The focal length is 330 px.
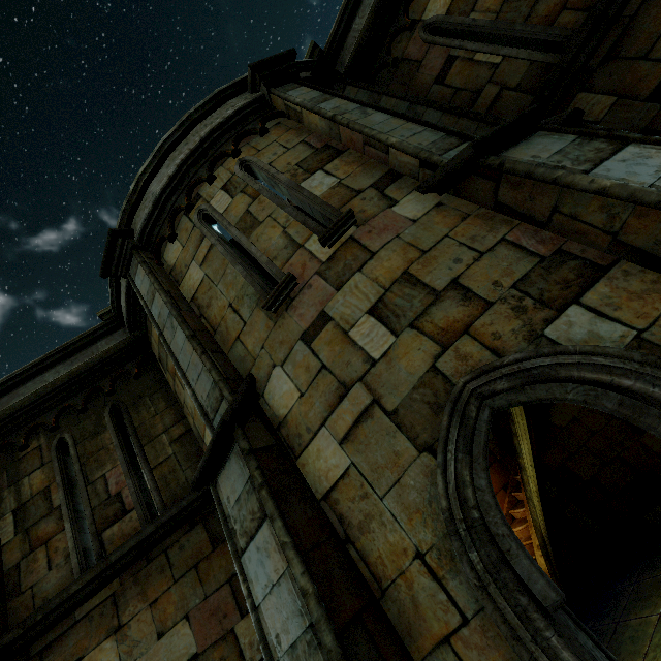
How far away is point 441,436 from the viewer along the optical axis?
8.13ft

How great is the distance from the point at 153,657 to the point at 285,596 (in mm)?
2834

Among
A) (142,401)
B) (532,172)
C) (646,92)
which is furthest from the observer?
(142,401)

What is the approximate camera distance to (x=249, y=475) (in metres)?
3.02

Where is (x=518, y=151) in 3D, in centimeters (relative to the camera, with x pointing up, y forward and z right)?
(165, 304, 173)

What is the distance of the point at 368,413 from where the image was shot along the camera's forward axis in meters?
2.95

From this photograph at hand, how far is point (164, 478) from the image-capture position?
17.1ft

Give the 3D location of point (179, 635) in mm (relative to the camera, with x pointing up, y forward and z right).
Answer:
(-3634, 3936, -1802)

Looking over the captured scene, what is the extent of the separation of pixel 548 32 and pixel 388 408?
5.30 metres

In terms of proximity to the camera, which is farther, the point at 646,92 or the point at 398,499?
the point at 646,92

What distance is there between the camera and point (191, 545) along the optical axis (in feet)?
14.9

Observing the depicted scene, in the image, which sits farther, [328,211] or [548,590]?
[328,211]

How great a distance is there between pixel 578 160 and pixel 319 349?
278 cm

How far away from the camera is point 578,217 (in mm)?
2736

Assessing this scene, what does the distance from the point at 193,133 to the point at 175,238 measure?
6.20ft

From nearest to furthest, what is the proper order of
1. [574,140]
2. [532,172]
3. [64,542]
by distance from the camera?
[532,172], [574,140], [64,542]

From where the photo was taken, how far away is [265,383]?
3865 mm

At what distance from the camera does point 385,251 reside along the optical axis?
11.5ft

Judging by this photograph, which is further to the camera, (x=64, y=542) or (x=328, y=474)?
(x=64, y=542)

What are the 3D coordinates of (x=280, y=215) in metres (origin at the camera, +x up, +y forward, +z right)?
(1.54, 4.42, -0.67)

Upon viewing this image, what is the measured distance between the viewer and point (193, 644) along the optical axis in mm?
3854

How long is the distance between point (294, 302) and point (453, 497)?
2.49 metres

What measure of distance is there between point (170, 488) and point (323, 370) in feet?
11.9
